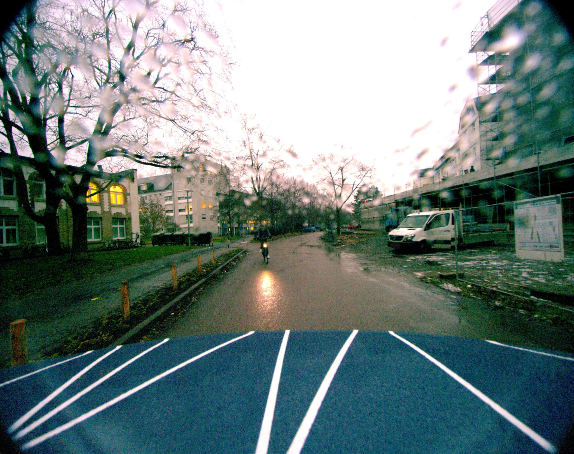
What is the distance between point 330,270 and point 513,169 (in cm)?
1885

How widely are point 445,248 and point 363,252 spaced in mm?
4122

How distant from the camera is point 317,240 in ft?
72.4

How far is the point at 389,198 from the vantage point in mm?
32533

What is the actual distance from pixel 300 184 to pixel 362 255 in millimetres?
24587

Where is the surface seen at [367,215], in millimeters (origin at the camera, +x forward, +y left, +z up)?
(40007, -15811, 2655)

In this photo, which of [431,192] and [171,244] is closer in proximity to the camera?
[171,244]

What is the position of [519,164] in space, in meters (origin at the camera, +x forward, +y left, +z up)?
(15.39, -17.64, 4.95)

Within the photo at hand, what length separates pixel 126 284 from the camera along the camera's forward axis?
19.7ft

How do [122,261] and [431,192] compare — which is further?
[431,192]

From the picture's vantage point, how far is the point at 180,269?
8.04m

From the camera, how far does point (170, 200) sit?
51.7 m

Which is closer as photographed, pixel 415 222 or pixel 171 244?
pixel 415 222

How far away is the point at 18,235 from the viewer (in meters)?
15.4

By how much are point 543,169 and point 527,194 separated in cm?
562

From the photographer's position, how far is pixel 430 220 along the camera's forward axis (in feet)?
41.5

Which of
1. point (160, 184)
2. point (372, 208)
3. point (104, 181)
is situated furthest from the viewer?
point (160, 184)

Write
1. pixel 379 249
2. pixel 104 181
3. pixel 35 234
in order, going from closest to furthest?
pixel 379 249 < pixel 35 234 < pixel 104 181

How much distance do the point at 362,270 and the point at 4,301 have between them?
10098 millimetres

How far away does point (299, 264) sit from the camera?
9406 millimetres

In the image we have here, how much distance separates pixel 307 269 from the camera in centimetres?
825

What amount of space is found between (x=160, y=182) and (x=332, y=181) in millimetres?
52447

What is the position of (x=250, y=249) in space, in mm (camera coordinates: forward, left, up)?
(16613, 3112, -1636)
